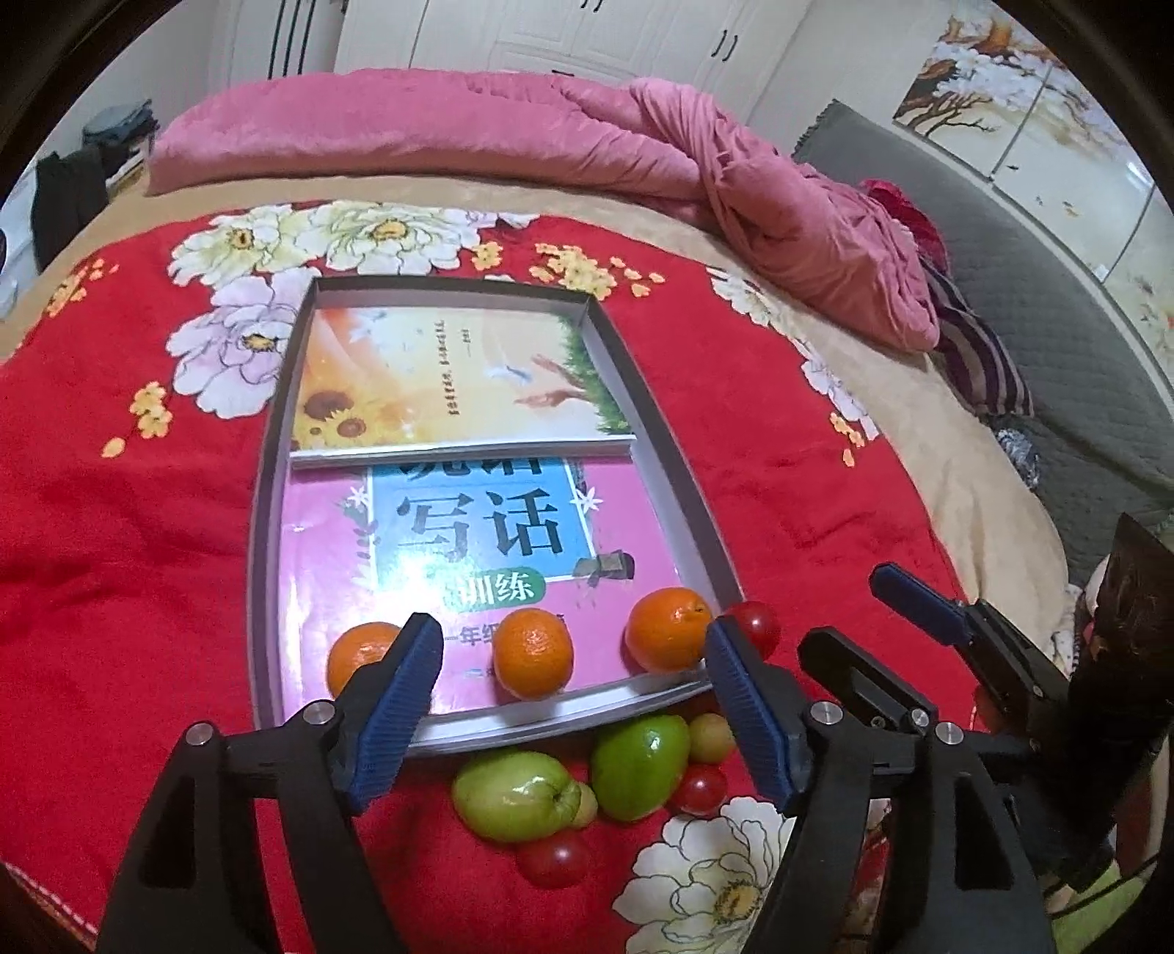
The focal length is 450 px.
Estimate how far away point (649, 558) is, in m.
0.251
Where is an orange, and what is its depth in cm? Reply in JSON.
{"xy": [532, 641], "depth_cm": 16.7}
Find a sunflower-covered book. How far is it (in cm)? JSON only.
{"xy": [393, 382], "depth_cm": 24.9}
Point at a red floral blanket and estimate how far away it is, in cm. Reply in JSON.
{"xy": [760, 419], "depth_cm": 35.3}
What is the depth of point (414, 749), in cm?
13.6
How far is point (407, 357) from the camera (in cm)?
26.6
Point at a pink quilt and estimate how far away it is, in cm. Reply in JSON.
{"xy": [658, 144], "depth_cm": 58.6}
